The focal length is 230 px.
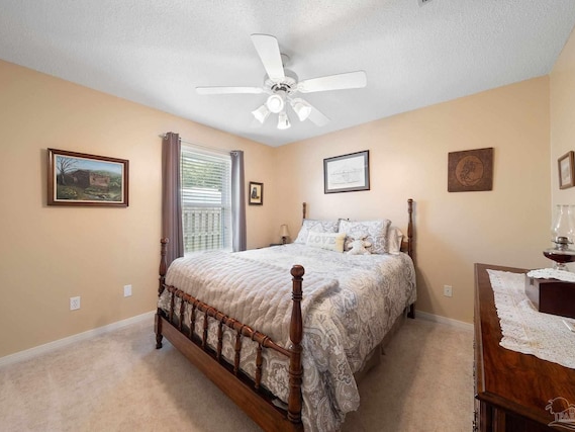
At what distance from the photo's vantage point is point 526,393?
565 mm

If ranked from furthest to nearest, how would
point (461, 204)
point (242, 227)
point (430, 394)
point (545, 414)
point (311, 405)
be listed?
point (242, 227)
point (461, 204)
point (430, 394)
point (311, 405)
point (545, 414)

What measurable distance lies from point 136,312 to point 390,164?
11.8ft

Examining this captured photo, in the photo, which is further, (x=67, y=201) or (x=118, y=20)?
(x=67, y=201)

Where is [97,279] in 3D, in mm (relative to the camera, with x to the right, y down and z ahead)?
(-1980, 663, 2341)

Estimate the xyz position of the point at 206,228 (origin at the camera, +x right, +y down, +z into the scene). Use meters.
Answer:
(-1.21, 0.18, 3.41)

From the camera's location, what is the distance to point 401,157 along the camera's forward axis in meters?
2.99

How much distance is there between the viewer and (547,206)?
7.35 ft

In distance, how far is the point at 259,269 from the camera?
175 cm

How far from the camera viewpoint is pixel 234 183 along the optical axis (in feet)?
11.9

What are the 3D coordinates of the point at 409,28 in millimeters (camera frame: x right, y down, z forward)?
(838, -1287, 1637)

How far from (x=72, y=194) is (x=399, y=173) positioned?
3609 millimetres

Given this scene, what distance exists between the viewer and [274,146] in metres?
4.35

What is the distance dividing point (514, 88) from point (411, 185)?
4.06 ft

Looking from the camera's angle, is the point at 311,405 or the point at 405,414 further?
the point at 405,414

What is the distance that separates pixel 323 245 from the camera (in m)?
2.94

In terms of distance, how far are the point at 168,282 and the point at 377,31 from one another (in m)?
2.60

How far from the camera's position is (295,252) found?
2799 millimetres

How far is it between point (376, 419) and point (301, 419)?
689 millimetres

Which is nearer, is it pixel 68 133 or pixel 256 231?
pixel 68 133

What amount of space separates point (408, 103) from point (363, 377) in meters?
2.81

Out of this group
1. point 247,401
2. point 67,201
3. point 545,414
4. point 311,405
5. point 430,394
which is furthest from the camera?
point 67,201

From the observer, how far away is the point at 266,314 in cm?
130
